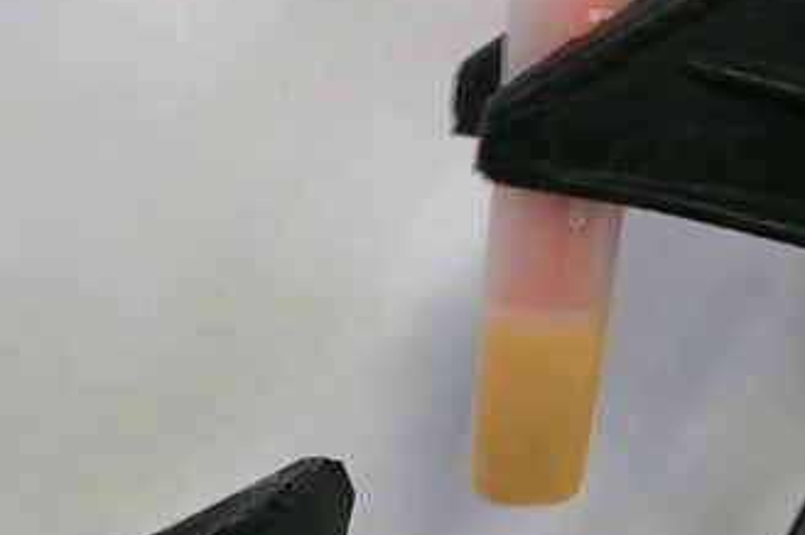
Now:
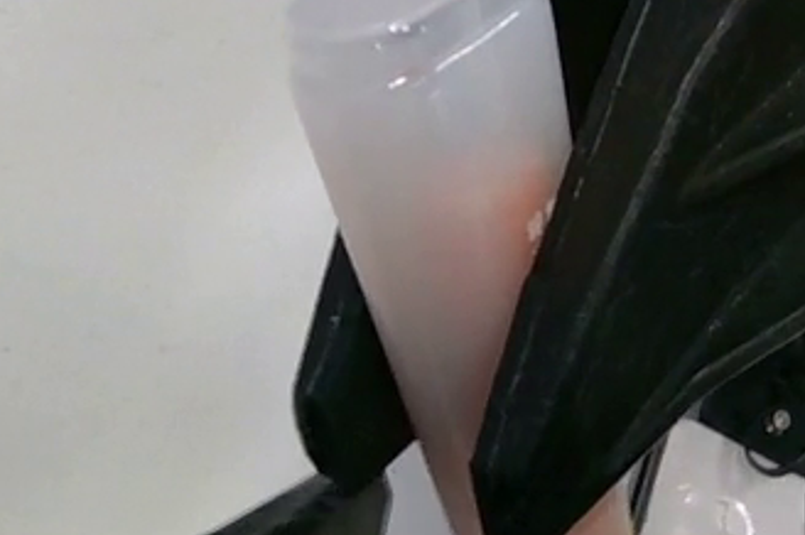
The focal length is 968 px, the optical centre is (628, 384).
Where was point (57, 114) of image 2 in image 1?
[308, 66]
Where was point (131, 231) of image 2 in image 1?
[354, 195]
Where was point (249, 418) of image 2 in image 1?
[431, 404]
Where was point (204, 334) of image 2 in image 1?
[405, 312]
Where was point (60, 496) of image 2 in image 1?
[245, 448]
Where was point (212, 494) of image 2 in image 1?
[384, 474]
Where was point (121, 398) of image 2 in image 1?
[317, 361]
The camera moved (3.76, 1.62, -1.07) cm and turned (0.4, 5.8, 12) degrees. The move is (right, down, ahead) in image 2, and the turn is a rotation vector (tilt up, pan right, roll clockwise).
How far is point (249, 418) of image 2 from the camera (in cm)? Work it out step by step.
In image 1: (431, 404)
Lens distortion: small
With the camera's turn undone = (431, 404) rotated by (-0.4, -5.8, -12) degrees = (337, 463)
Disparity in x = 337 - 249 = 88 px
Pixels from centre = 337 - 628 = -291 px
Depth = (focal length × move right - pixels from centre × move ahead) / disparity = (968 × 3.76 - (-291) × (-1.07)) / 88 = (3639.68 - 311.37) / 88 = 3328.31 / 88 = 37.8 cm
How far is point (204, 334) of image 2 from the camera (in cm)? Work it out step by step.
In image 1: (405, 312)
Lens distortion: small
With the camera's turn undone = (405, 312) rotated by (-0.4, -5.8, -12) degrees = (290, 376)
Disparity in x = 290 - 204 = 86 px
Pixels from centre = 290 - 628 = -338 px
Depth = (focal length × move right - pixels from centre × move ahead) / disparity = (968 × 3.76 - (-338) × (-1.07)) / 86 = (3639.68 - 361.66) / 86 = 3278.02 / 86 = 38.1 cm
